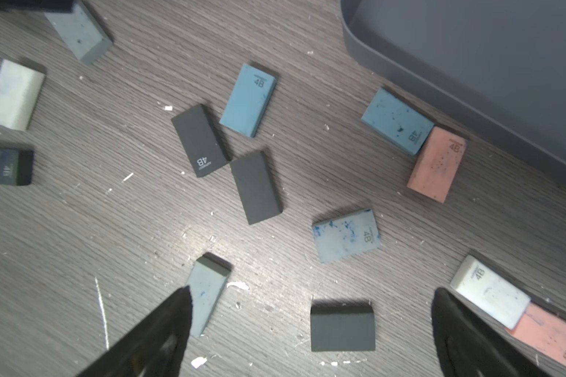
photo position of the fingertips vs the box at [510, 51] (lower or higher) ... lower
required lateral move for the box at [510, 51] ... right
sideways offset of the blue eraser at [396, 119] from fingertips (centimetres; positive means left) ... -5
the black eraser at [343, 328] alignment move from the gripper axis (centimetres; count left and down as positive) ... [-2, 8]
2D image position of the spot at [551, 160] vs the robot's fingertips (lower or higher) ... higher
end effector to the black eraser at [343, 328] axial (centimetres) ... 4
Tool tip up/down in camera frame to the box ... up
